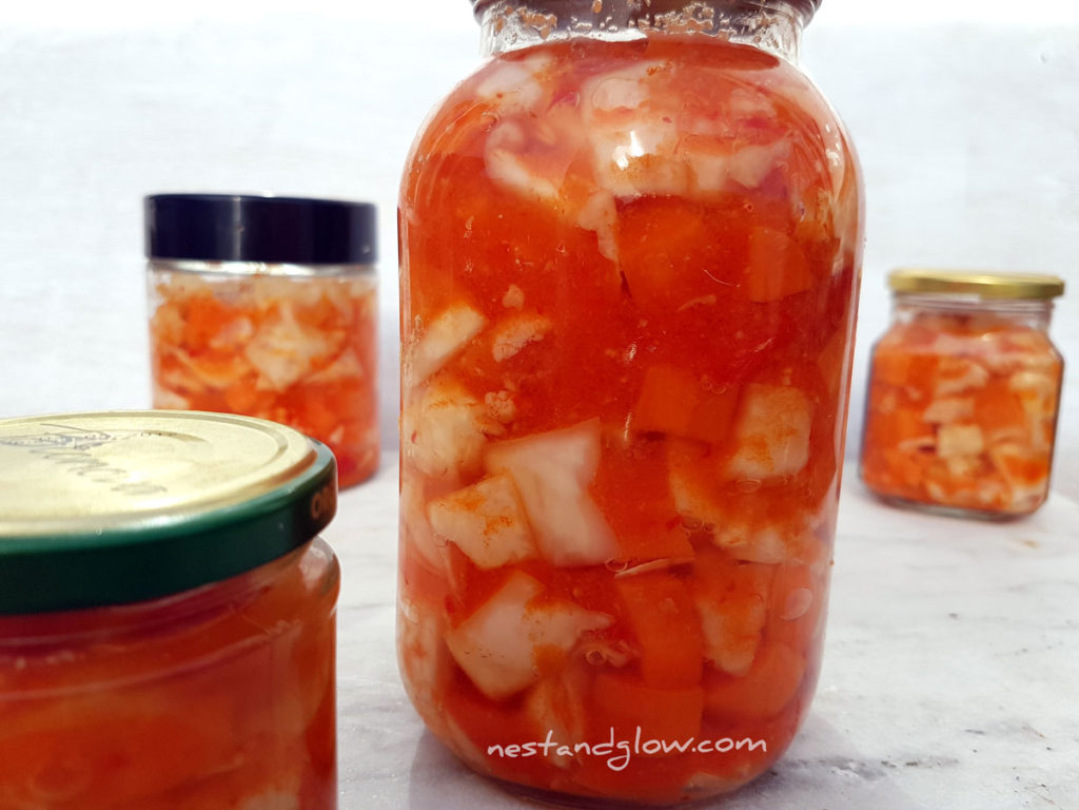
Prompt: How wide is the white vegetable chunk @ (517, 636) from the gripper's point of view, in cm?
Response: Probably around 2.3 centimeters.

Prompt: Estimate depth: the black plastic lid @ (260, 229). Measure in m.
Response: Somewhere near 0.470 meters.

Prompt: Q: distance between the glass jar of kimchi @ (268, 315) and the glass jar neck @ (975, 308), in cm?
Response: approx 27.1 centimeters

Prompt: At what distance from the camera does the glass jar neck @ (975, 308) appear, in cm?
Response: 49.1 centimeters or so.

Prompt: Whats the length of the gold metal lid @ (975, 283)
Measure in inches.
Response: That's around 2.6 inches.

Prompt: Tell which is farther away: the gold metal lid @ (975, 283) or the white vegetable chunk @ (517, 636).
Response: The gold metal lid, it's more distant.

